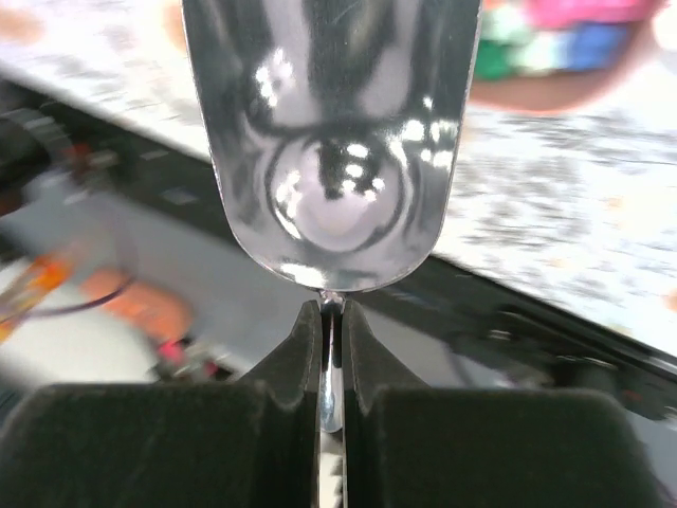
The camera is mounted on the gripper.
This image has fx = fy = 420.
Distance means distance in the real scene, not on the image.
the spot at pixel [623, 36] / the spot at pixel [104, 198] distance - 54.6 cm
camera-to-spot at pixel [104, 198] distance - 52.4 cm
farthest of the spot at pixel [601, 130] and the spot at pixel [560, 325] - The spot at pixel [560, 325]
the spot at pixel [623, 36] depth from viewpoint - 17.7 cm
